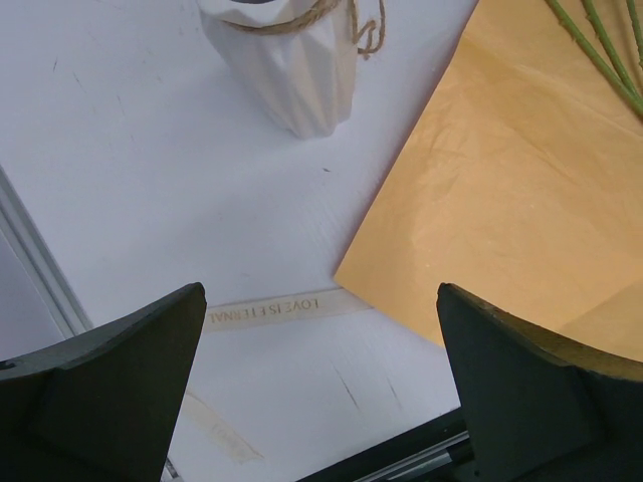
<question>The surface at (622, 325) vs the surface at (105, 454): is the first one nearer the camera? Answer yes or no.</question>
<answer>no</answer>
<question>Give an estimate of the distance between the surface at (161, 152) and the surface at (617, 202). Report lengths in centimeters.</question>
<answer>43.5 cm</answer>
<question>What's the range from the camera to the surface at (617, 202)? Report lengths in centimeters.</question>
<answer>35.8 cm</answer>
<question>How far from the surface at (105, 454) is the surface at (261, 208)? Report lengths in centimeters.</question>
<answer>31.4 cm</answer>
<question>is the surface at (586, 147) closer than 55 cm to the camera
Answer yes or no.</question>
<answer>yes</answer>
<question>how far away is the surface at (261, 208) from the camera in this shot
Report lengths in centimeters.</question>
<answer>38.5 cm</answer>
